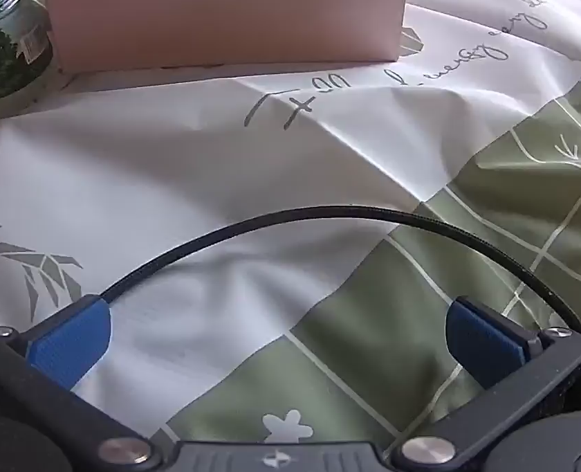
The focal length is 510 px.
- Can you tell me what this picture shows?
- A gripper with blue pads and a curved black cable hovers over a white and green patterned cloth, with the lower part of a pink object and a glass jar at the top edge.
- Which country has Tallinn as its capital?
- Estonia
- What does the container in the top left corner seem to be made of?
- It looks like it is made of clear glass.
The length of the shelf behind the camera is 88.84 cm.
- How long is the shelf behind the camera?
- 88.84 cm
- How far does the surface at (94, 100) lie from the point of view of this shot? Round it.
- around 24 cm
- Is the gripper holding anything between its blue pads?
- No, nothing is held there.
